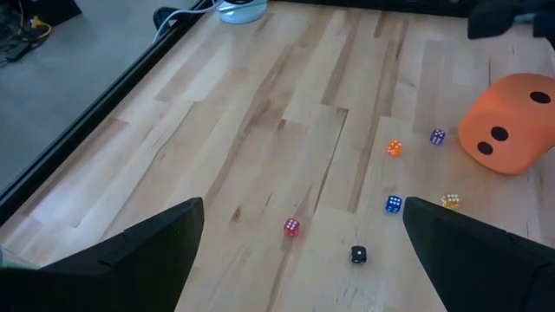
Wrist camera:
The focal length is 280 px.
required lateral move for the orange die located at (394,146) ... Right
fingertip advance needed to reach the orange die located at (394,146) ... 9.1 inches
